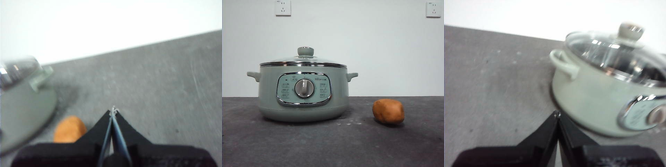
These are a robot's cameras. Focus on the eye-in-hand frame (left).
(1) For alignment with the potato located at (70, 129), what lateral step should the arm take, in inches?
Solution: left 3.2 inches
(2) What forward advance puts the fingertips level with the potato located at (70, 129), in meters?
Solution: around 0.135 meters
